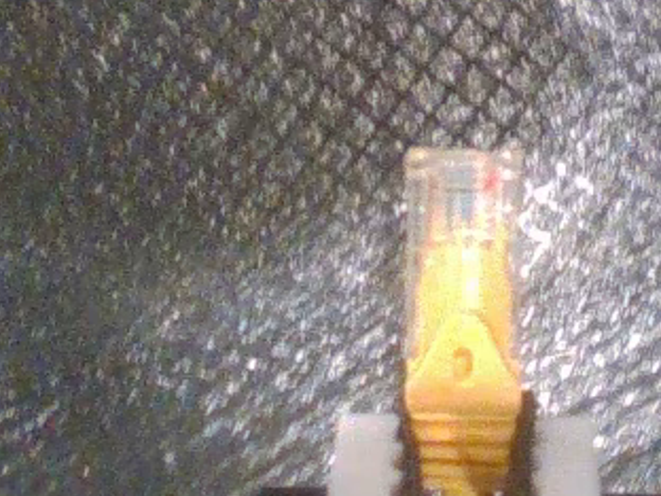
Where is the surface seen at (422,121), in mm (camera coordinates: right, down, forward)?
(23, -32, 326)

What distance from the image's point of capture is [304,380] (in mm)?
342

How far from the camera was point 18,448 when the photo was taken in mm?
349

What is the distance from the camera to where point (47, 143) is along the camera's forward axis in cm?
33.2

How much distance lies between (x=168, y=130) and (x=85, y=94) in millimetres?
22

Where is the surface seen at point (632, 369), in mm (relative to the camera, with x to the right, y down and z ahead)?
(79, 32, 337)

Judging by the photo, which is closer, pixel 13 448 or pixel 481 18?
pixel 481 18

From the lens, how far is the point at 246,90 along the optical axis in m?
0.326

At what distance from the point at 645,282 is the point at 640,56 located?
0.195ft

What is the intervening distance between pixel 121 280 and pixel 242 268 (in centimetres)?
3.0

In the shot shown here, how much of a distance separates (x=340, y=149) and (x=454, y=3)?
0.154ft

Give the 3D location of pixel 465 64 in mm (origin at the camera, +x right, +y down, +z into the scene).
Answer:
(34, -46, 322)

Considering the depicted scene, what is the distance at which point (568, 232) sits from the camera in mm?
330

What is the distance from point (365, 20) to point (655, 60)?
0.244 ft

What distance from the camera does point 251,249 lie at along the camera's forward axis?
0.335 metres

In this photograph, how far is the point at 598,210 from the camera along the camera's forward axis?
1.079 ft

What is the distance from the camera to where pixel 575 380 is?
0.338 meters

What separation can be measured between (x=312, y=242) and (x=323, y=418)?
0.047 meters

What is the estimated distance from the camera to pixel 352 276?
33.6cm
